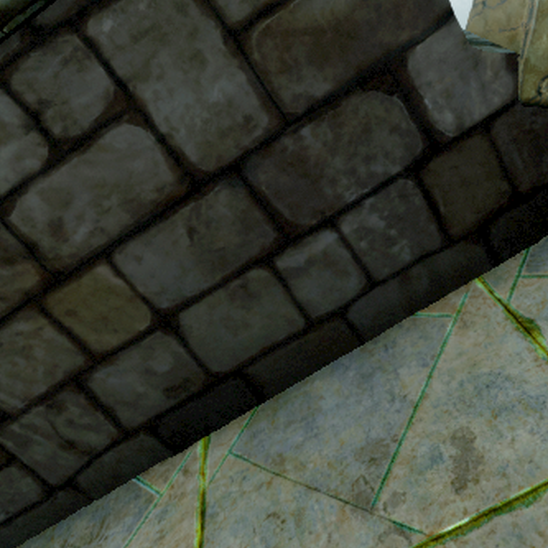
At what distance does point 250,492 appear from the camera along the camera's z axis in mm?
1823

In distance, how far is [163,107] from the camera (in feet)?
5.05

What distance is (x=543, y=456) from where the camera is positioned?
4.51 ft

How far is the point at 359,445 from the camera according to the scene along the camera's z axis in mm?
1711

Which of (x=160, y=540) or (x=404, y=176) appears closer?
(x=404, y=176)

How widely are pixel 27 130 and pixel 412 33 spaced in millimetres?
1208

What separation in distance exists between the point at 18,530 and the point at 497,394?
198 centimetres

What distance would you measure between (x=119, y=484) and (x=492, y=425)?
148 cm

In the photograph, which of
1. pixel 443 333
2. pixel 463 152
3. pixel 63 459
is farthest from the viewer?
pixel 63 459

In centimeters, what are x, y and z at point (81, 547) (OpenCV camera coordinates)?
(-73, 100, 211)

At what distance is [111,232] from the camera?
1719 millimetres

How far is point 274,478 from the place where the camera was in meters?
1.81

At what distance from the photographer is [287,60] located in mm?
1517

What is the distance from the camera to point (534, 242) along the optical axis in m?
1.90

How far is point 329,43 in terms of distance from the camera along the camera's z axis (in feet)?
4.94

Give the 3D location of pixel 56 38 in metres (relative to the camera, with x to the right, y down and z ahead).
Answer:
(-0.63, -0.68, 1.42)

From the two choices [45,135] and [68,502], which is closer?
[45,135]

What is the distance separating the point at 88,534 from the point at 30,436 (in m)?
0.43

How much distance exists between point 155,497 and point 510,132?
70.9 inches

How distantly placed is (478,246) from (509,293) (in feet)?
0.62

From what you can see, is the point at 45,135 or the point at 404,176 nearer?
the point at 45,135

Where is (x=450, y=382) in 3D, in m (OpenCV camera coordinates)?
(0.53, 0.31, 1.69)

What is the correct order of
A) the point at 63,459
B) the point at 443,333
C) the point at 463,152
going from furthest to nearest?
the point at 63,459, the point at 443,333, the point at 463,152
